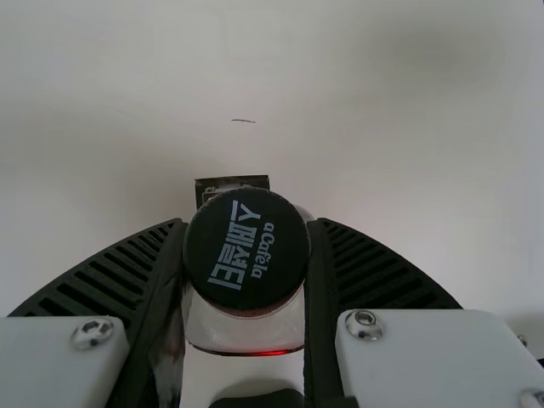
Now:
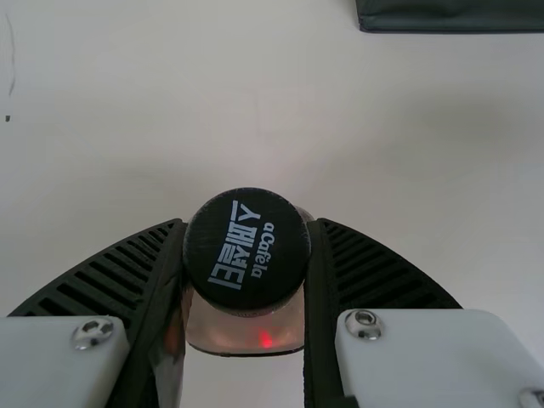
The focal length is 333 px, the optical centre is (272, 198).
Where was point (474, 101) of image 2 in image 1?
[420, 37]
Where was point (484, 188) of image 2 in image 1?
[420, 117]
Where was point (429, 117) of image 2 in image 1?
[379, 51]
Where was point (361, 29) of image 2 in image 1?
out of view
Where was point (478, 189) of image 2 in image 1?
[415, 118]
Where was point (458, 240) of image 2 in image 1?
[393, 161]
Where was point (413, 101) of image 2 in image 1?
[366, 35]
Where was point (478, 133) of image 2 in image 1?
[420, 67]
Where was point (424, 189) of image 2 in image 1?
[369, 118]
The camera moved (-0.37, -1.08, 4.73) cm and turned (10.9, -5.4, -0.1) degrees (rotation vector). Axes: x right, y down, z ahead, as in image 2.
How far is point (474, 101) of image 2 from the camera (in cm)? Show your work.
Same point in image 1: (420, 37)
Lens distortion: small
Without the rotation = (420, 37) rotated by (-10.9, 5.4, 0.1) degrees = (447, 104)
Disparity in x = 447 - 474 = -27 px
Pixels from centre = 447 - 272 = 175 px
Depth = (focal length * move right - pixels from centre * move ahead) / disparity = (333 * (-0.37) - 175 * 4.73) / (-27) = (-123.21 - 827.75) / (-27) = -950.96 / (-27) = 35.2 cm
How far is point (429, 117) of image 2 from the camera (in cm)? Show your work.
Same point in image 1: (379, 51)
Lens distortion: small
Without the rotation = (379, 51) rotated by (-10.9, 5.4, 0.1) degrees = (407, 118)
Disparity in x = 407 - 429 = -22 px
Pixels from centre = 407 - 272 = 135 px
Depth = (focal length * move right - pixels from centre * move ahead) / disparity = (333 * (-0.37) - 135 * 4.73) / (-22) = (-123.21 - 638.55) / (-22) = -761.76 / (-22) = 34.6 cm
